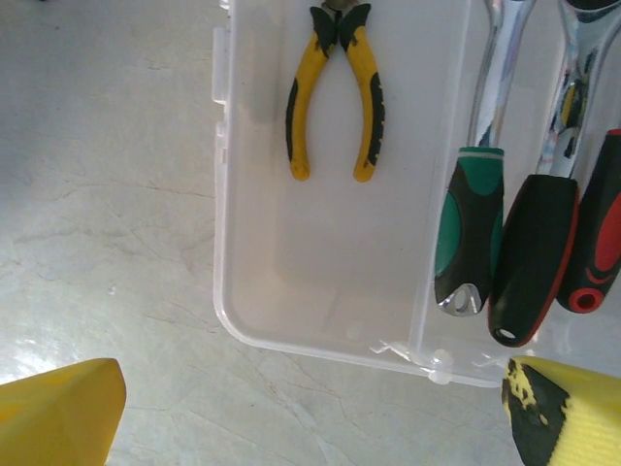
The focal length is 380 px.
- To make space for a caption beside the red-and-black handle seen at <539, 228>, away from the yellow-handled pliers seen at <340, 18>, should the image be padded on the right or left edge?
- Right.
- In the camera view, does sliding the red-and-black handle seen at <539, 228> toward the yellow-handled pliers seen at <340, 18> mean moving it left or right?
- Left.
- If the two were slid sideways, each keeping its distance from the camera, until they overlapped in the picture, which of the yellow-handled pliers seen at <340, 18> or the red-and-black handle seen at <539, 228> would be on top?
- The red-and-black handle.
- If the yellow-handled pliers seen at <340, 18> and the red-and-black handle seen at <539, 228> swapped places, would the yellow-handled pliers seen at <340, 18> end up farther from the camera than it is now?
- No.
